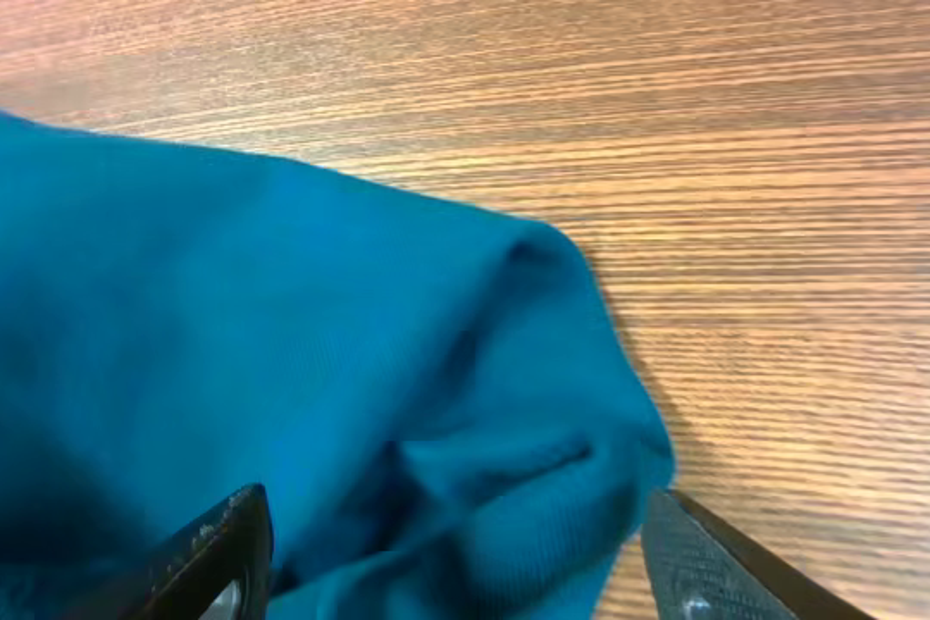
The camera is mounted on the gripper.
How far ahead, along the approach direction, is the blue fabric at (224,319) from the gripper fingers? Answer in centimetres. approx. 7.3 centimetres
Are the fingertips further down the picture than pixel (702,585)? no
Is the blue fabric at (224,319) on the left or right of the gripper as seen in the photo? left
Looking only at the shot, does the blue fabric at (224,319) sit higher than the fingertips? yes
